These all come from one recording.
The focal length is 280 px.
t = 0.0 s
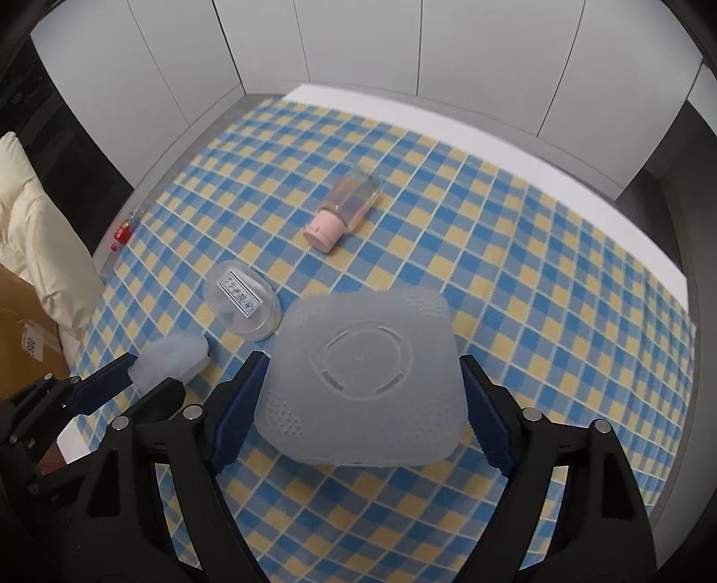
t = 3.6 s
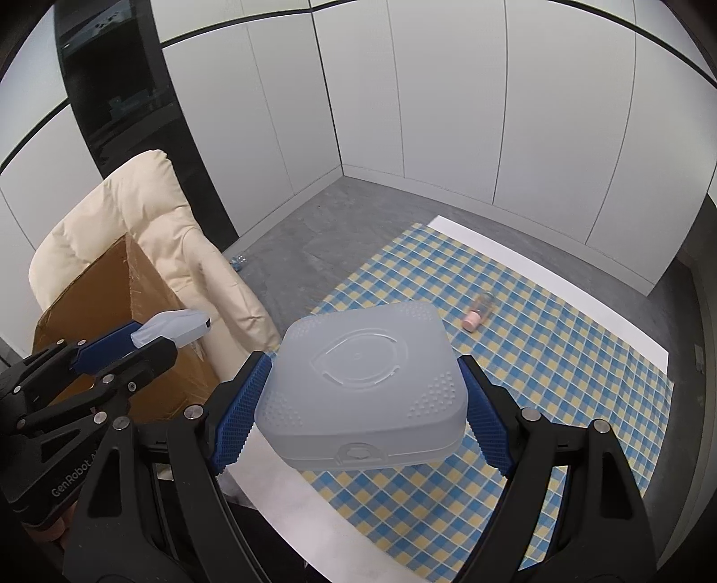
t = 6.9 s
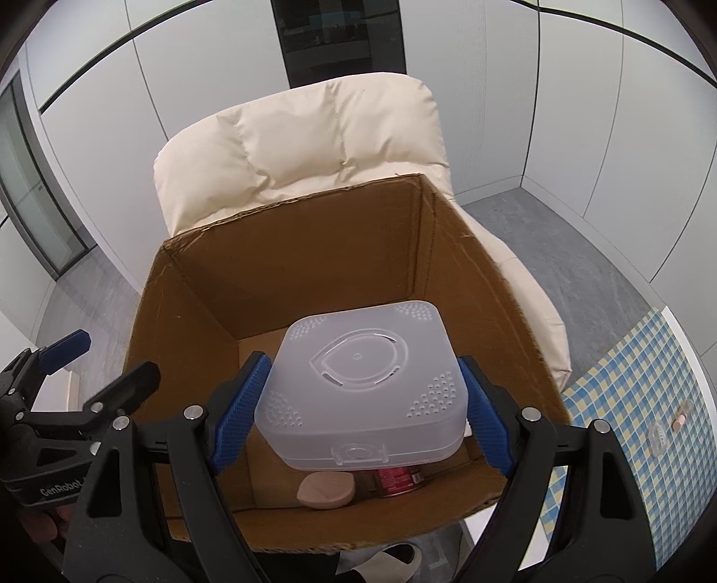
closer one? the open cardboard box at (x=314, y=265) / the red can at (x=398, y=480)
The red can, I think.
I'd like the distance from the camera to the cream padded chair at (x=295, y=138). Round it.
Maybe 40 cm.
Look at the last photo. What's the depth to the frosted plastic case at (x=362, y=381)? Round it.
Close to 10 cm.
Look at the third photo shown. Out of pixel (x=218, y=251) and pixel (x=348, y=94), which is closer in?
Pixel (x=218, y=251), by the look of it.
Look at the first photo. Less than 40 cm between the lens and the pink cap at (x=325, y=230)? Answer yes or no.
yes
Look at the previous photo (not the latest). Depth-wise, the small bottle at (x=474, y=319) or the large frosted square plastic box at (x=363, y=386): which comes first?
The large frosted square plastic box is nearer.
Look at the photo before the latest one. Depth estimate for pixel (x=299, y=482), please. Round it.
I'd say 25 cm.
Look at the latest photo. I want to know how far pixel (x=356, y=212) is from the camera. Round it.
Around 28 cm.
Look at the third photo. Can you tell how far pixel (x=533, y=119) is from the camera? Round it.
The depth is 99 cm.
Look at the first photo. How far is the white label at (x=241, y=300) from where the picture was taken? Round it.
Close to 15 cm.
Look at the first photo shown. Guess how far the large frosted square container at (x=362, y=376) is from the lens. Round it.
Around 10 cm.
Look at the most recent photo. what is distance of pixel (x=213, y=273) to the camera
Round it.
Estimated at 29 cm.
